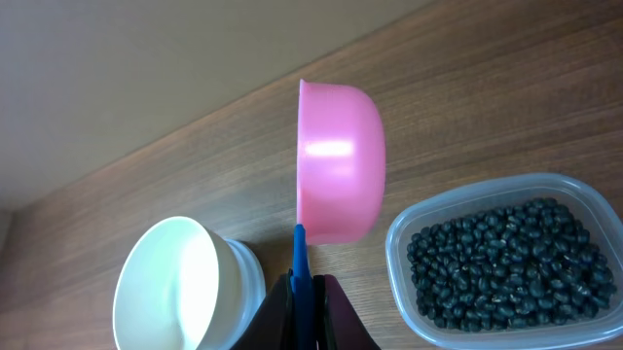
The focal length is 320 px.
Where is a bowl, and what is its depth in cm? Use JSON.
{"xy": [191, 291], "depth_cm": 41.1}
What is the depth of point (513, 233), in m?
0.26
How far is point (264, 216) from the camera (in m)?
0.44
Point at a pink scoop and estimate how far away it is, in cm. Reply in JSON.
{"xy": [341, 151], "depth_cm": 10.8}
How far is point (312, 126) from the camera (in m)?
0.11
